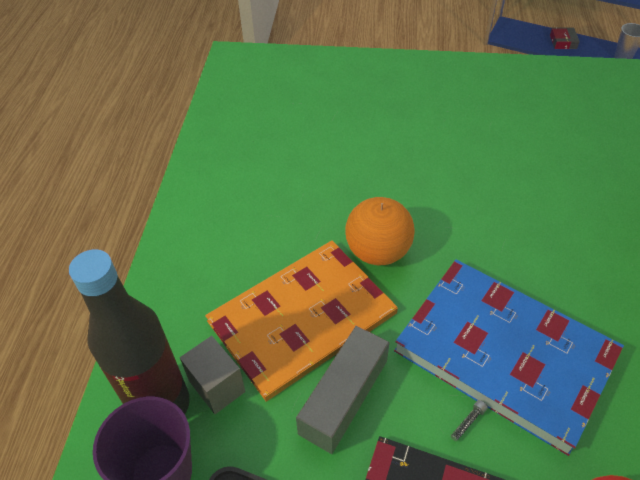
At what distance from the camera does the block near column 213, row 374 appear, in centimeters?
about 59.4cm
How far off is the spot at pixel column 447, row 74 from whoever took this picture, in centimeters?
about 96.3cm
Could you estimate how far the bottle near column 126, row 335 is from the camera, in centimeters?
about 49.3cm
